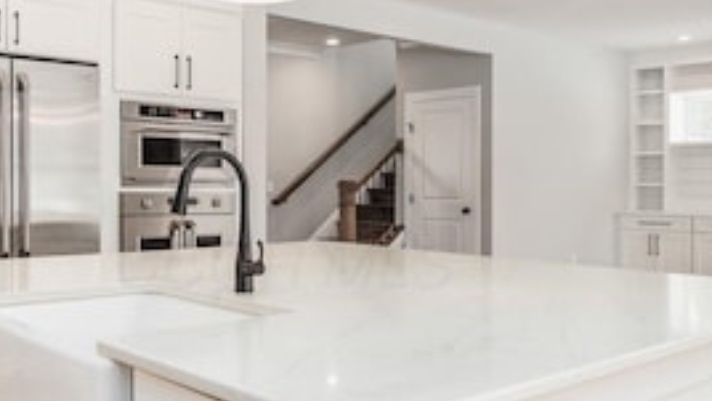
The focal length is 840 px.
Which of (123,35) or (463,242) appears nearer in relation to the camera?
(123,35)

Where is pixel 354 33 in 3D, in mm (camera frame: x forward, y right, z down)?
(7011, -32, -1348)

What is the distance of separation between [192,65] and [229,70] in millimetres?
276

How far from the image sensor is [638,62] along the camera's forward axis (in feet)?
32.2

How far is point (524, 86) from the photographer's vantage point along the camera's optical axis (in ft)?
27.5

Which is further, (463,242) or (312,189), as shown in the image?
(312,189)

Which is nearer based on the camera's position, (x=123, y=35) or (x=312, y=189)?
(x=123, y=35)

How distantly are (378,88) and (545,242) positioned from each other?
3113 millimetres

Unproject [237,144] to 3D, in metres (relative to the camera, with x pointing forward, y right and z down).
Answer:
(5.14, -0.73, -0.34)

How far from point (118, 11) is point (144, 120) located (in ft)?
1.92

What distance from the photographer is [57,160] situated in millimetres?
4173

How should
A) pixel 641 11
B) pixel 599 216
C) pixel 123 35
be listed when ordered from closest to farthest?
1. pixel 123 35
2. pixel 641 11
3. pixel 599 216

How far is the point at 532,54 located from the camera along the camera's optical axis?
27.9ft

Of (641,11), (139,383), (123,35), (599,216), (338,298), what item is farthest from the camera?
(599,216)

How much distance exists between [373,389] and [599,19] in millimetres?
7455

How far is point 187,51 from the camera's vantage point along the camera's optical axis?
4.82 m

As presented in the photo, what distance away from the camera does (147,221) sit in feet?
15.1

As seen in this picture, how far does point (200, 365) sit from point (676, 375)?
92 centimetres

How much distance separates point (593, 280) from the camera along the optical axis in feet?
7.96

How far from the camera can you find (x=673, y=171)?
31.6 feet

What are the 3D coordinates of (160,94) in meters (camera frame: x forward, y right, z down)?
(4.70, -1.10, -0.59)

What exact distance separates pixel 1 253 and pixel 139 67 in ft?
4.23

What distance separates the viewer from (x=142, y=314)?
2.33 m
